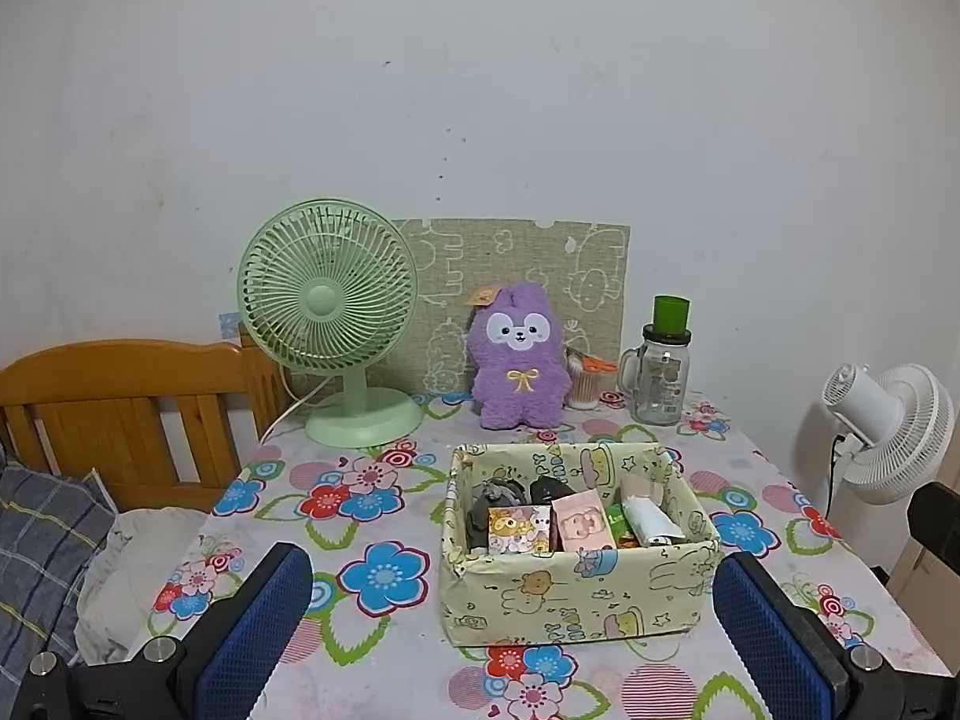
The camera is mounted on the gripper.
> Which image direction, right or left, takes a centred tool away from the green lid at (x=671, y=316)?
left
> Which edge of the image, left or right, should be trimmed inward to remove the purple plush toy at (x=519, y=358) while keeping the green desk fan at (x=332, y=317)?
right
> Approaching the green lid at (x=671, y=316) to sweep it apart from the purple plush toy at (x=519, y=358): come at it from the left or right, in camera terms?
left
